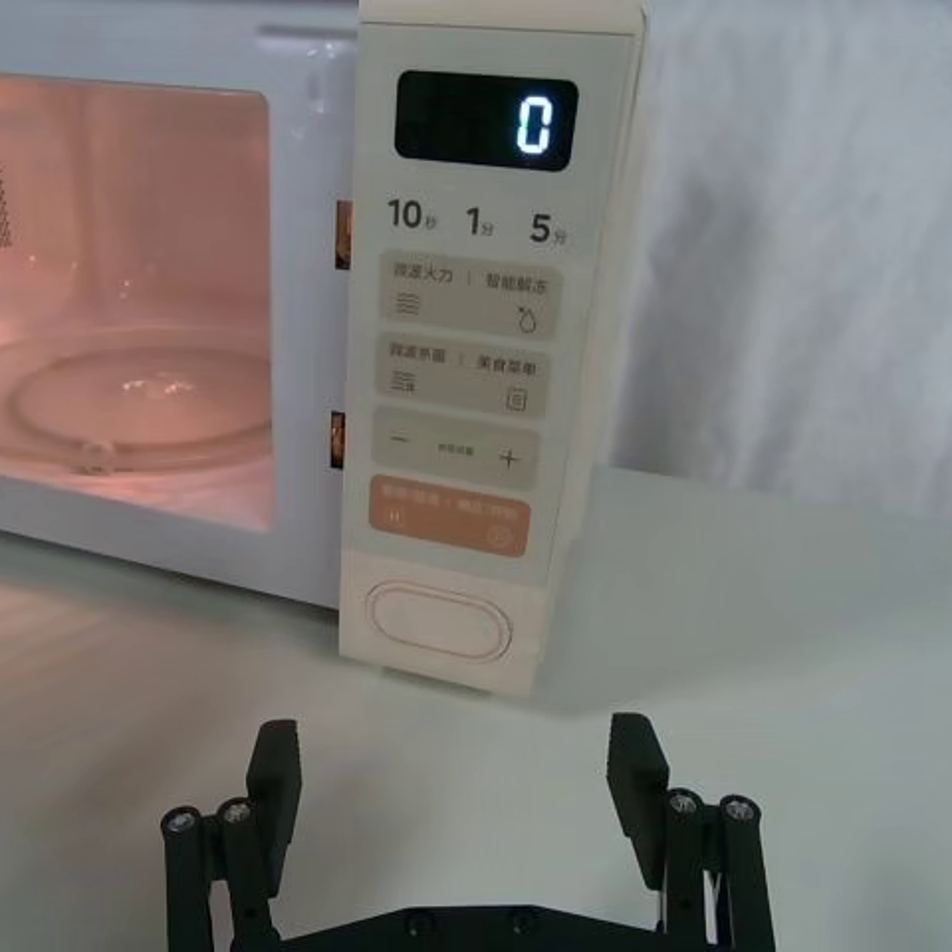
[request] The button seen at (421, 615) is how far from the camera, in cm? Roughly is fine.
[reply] 30 cm
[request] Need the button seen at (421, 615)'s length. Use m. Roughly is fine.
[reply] 0.06 m
